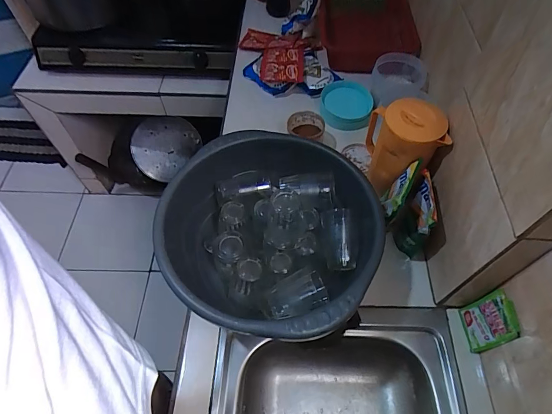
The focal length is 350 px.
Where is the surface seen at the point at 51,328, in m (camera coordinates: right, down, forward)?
(-0.124, 0.068, 0.198)

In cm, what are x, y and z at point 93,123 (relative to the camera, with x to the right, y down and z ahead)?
(-78.6, -35.8, 156.3)

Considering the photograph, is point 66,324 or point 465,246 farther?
point 465,246

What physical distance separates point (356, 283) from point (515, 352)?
256mm

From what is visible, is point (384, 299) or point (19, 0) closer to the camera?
point (384, 299)

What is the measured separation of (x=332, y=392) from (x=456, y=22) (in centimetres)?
81.2

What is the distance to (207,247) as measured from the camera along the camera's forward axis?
65.4cm

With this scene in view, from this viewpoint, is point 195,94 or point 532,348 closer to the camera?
point 532,348

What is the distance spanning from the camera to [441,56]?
2.710 feet

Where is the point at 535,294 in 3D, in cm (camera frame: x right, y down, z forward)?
(34.6, 11.6, 44.6)

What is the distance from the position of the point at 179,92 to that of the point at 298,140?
78.6 cm

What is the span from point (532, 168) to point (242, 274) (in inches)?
16.20

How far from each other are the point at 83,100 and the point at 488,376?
4.652 ft

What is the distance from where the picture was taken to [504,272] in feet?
1.625

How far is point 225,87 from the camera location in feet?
4.162

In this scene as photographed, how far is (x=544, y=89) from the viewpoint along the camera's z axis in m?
0.384

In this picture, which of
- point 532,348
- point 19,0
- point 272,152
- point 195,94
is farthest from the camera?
point 19,0

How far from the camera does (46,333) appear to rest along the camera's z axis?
0.194 m

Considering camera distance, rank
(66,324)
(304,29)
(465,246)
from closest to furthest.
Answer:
(66,324) → (465,246) → (304,29)

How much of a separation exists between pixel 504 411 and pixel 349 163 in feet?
1.483

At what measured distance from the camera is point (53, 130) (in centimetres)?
142.2

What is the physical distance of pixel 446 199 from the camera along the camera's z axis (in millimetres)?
615

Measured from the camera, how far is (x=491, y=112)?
494 mm
